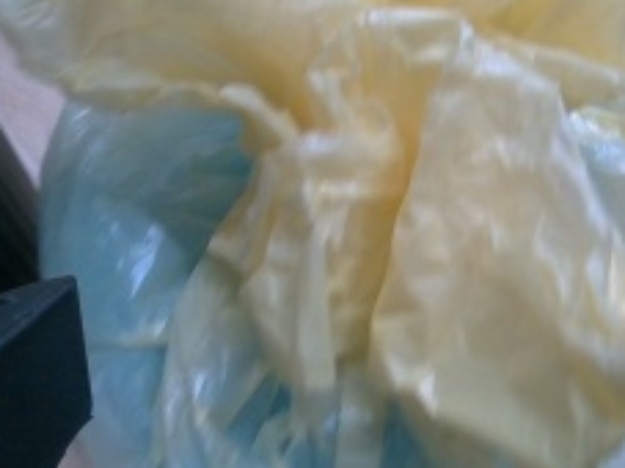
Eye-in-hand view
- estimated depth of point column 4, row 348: 0.067 metres
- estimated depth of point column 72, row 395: 0.080 metres
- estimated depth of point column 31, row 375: 0.072 metres
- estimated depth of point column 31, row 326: 0.072 metres
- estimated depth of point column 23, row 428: 0.070 metres
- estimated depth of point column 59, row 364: 0.077 metres
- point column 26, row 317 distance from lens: 0.072 metres
